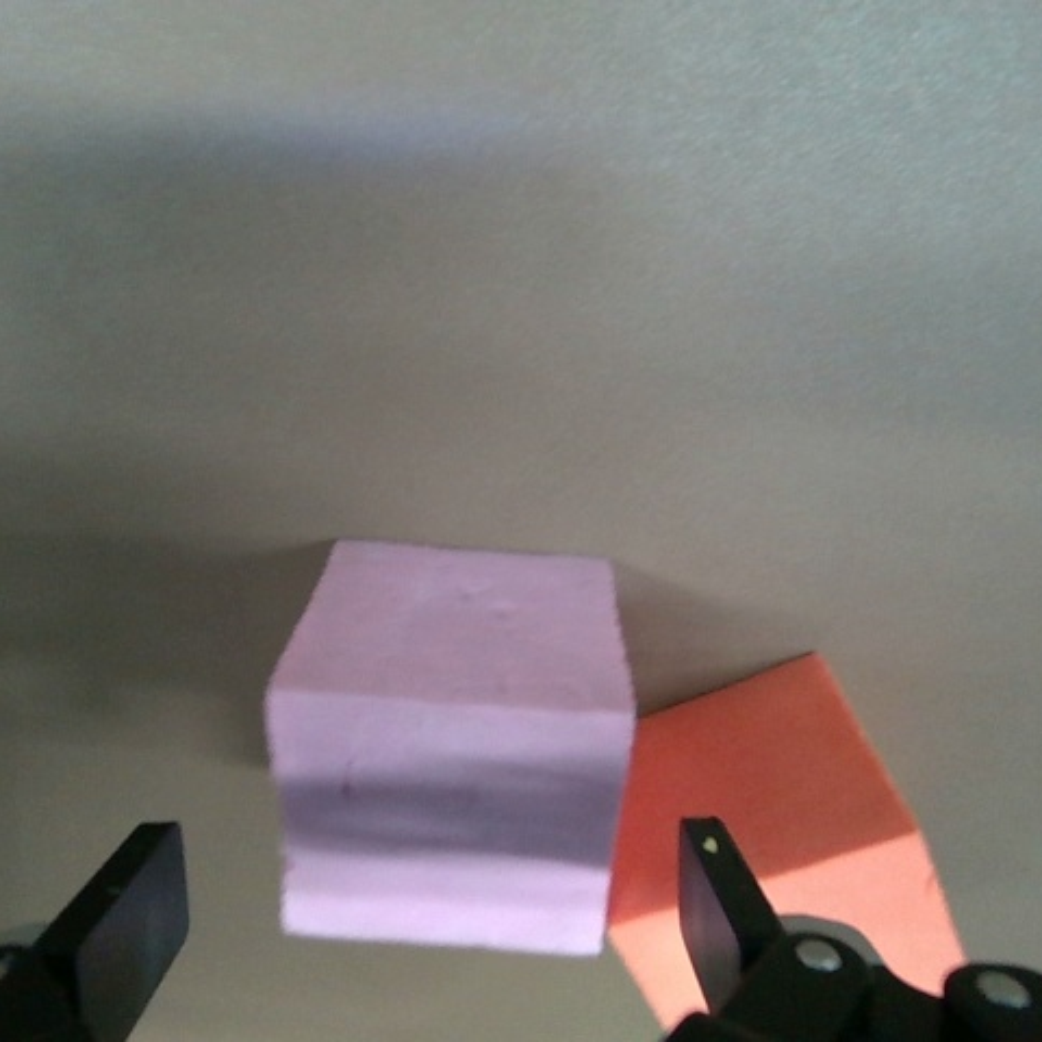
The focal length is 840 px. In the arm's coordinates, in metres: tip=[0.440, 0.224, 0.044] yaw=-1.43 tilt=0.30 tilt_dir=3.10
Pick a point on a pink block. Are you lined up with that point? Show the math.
Pink block: at (452, 693)
Spot straight below the gripper: (434, 830)
Offset right in the image ≈ 0.005 m
Offset up in the image ≈ 0.037 m
Image right, in the arm's axes = (cos(yaw), sin(yaw)) = (cos(-1.43), sin(-1.43)) = (0.140, -0.990)
Image up, in the arm's axes = (-sin(yaw), cos(yaw)) = (0.990, 0.140)
Move = offset right × image right + offset up × image up = 0.005 × (0.140, -0.990) + 0.037 × (0.990, 0.140) = (0.037, 0.000) m
Goal = tip + move = (0.440, 0.224) + (0.037, 0.000) = (0.477, 0.224) m
Length of the move = √(0.037² + 0.000²) = 0.037 m
Lined up (within 0.02 m)? 0.037 ≥ 0.02, so no
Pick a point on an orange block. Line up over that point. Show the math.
Orange block: at (771, 758)
Spot straight below the gripper: (434, 830)
Offset right in the image ≈ 0.070 m
Offset up in the image ≈ 0.002 m
Image right, in the arm's axes = (cos(yaw), sin(yaw)) = (cos(-1.43), sin(-1.43)) = (0.140, -0.990)
Image up, in the arm's axes = (-sin(yaw), cos(yaw)) = (0.990, 0.140)
Move = offset right × image right + offset up × image up = 0.070 × (0.140, -0.990) + 0.002 × (0.990, 0.140) = (0.012, -0.069) m
Goal = tip + move = (0.440, 0.224) + (0.012, -0.069) = (0.452, 0.155) m
Length of the move = √(0.012² + (-0.069)²) = 0.070 m
Lined up before the move (within 0.02 m)? 0.070 ≥ 0.02, so no
